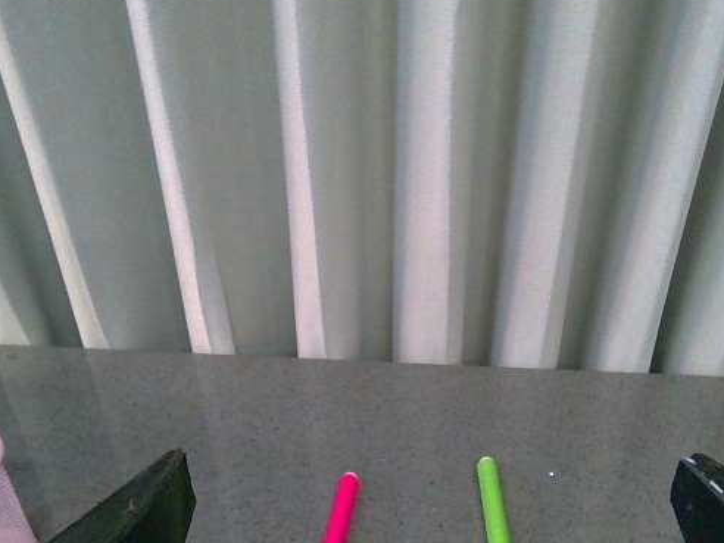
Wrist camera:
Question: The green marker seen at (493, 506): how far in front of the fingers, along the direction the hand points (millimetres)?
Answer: ~244 millimetres

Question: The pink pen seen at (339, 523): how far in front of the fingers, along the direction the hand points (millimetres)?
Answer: ~228 millimetres

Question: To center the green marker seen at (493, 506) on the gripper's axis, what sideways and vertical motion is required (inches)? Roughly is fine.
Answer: right by 3 inches / down by 10 inches

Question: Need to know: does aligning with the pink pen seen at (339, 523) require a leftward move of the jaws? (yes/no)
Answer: yes

